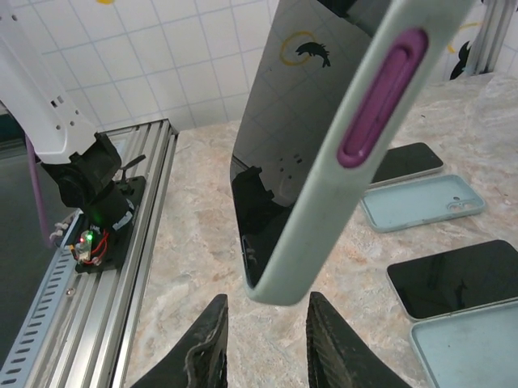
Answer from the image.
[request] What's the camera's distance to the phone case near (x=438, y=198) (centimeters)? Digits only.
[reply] 43.7
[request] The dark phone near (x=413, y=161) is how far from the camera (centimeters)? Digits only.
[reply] 48.9
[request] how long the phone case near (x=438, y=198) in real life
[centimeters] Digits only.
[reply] 15.1
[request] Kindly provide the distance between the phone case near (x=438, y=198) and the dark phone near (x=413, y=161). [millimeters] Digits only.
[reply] 78
